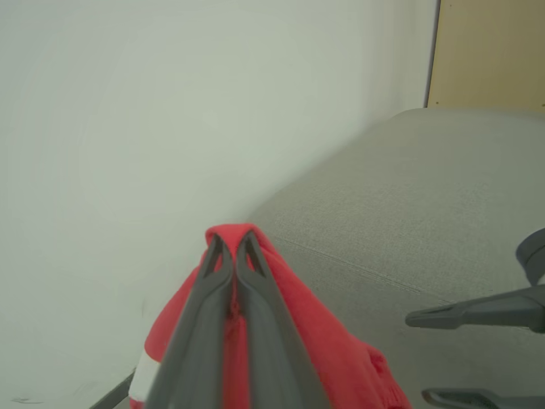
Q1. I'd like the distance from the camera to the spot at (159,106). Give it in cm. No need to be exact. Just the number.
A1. 51

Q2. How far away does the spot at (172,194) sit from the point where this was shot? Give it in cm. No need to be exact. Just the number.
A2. 58

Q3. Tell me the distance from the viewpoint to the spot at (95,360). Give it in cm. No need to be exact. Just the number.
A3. 51

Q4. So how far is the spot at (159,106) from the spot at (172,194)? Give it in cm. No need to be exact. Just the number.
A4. 18

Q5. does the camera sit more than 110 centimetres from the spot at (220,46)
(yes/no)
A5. no

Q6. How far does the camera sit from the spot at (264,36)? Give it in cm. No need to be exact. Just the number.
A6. 67

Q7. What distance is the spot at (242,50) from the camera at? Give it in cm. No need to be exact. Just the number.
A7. 63

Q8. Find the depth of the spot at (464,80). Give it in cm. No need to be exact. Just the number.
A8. 133

